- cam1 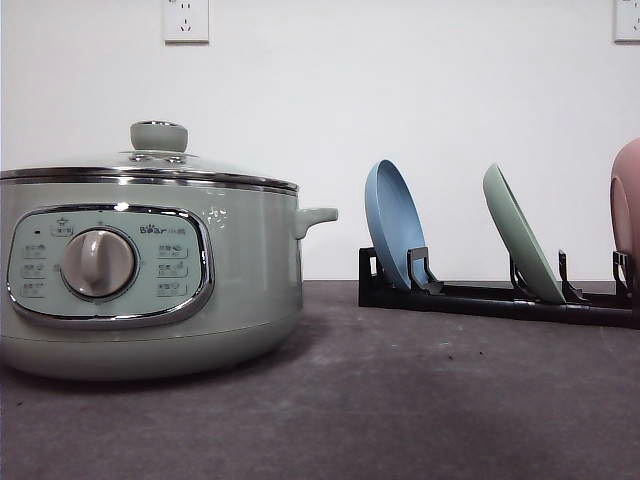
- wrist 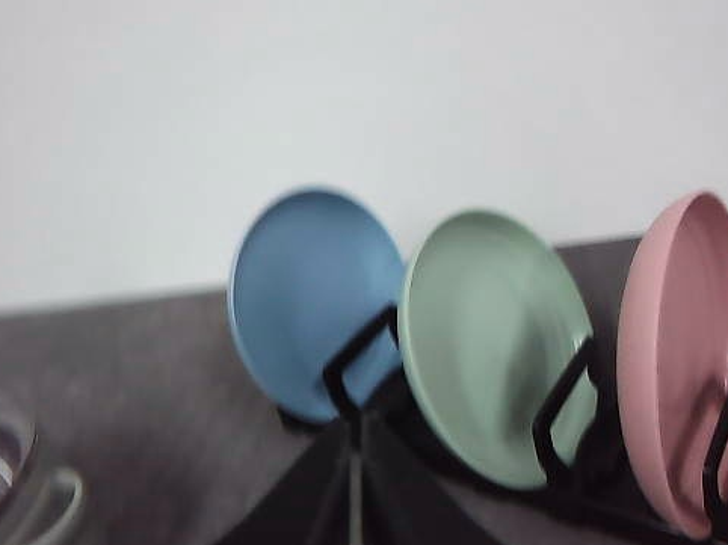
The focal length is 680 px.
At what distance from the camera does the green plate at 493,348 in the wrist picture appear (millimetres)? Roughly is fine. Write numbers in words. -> five hundred six millimetres
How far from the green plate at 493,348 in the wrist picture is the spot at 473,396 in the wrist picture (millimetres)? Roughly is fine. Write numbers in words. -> forty-eight millimetres
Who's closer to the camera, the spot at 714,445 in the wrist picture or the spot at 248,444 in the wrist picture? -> the spot at 714,445 in the wrist picture
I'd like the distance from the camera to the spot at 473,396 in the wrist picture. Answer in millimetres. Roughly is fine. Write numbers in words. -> four hundred seventy-five millimetres
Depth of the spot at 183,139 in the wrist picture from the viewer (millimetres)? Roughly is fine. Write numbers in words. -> eight hundred eighteen millimetres
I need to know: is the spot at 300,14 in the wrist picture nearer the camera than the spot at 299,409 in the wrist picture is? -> no
